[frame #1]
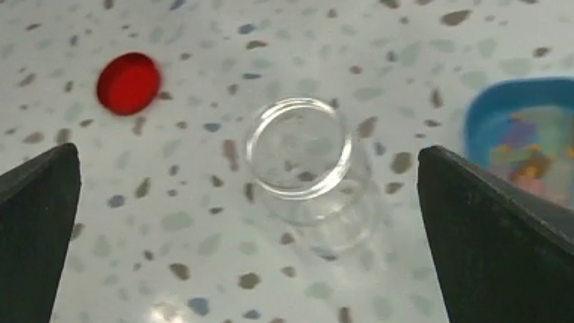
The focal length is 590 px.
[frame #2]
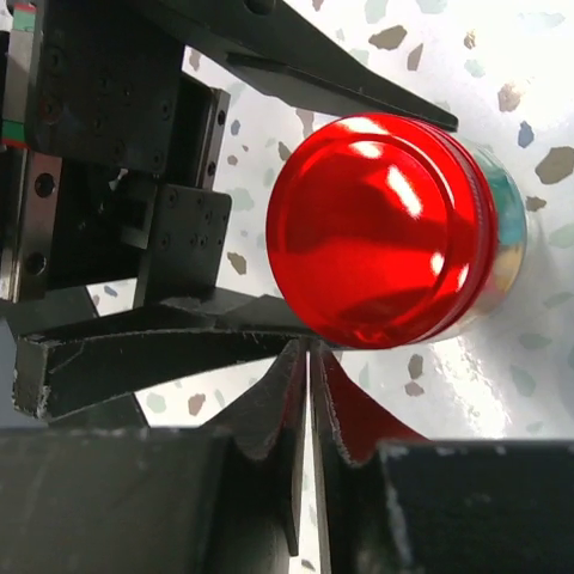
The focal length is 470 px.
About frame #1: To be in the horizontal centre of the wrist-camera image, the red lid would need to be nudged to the right.
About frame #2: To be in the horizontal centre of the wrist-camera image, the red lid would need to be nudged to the left.
